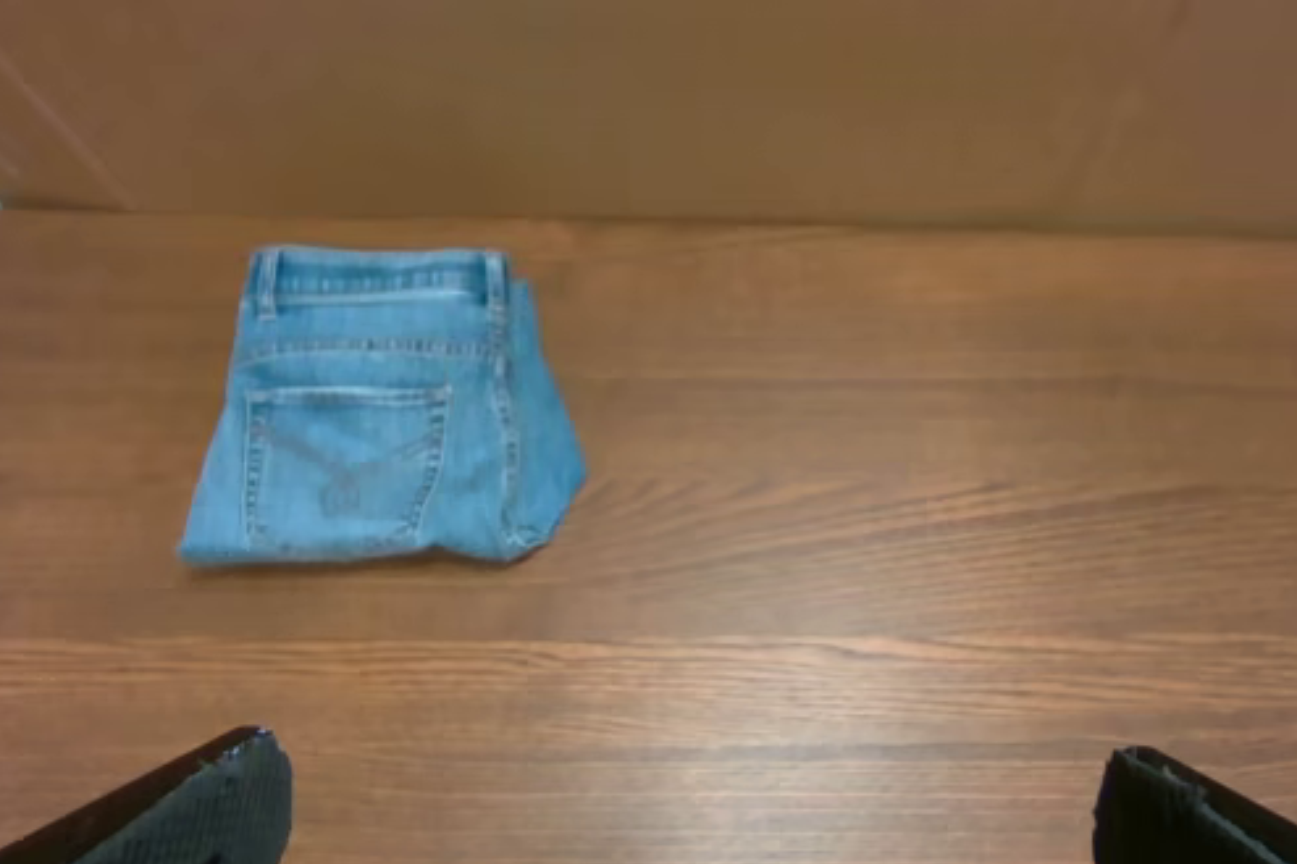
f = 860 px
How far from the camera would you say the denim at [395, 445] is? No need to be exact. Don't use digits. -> Fifty-nine centimetres
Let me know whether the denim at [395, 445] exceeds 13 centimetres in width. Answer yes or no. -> Yes
